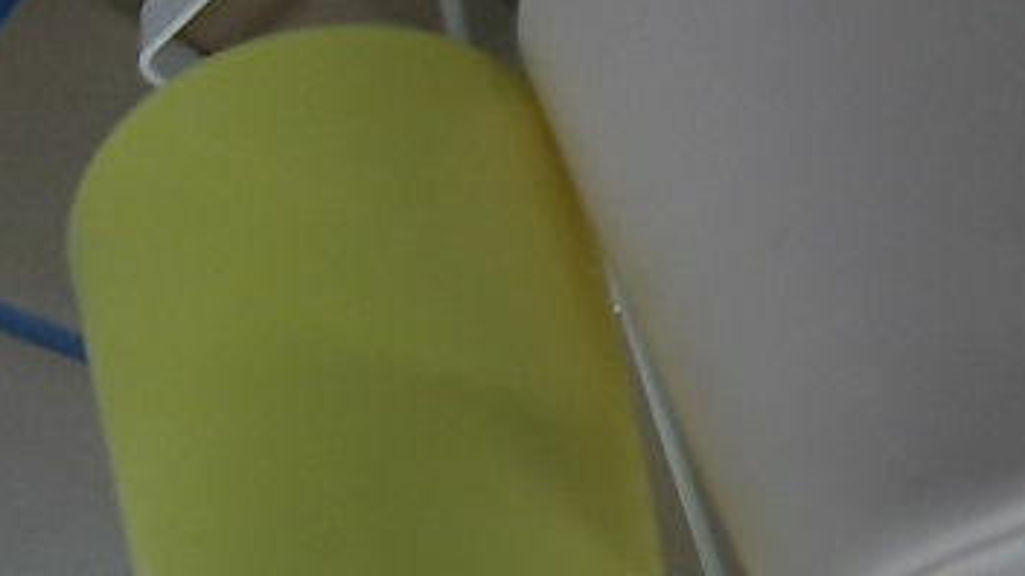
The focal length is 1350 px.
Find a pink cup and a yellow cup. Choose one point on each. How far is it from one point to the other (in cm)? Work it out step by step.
Pink cup: pixel (886, 193), depth ≈ 11.8 cm
Yellow cup: pixel (368, 429), depth ≈ 14.1 cm
Offset across the image ≈ 5.2 cm
Depth offset = 14.1 - 11.8 = 2.3 cm
Distance = √(offset across the image² + depth offset²) = √(5.2² + 2.3²) = 5.7 cm
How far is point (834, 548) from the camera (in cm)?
12.4
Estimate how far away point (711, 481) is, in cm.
14.0
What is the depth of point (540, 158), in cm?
16.1
